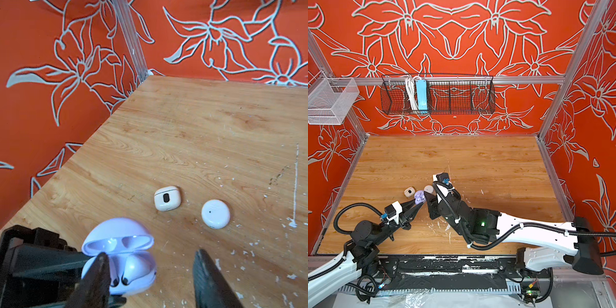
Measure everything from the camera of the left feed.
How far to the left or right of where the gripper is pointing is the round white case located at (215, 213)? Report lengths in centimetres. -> right: 11.6
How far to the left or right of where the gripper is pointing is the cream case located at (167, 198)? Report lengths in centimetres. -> right: 3.4
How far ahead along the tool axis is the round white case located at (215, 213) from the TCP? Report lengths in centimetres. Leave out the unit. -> 21.4
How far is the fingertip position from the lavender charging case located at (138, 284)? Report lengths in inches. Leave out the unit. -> 2.1
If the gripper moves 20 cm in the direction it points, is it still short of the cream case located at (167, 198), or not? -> Yes.
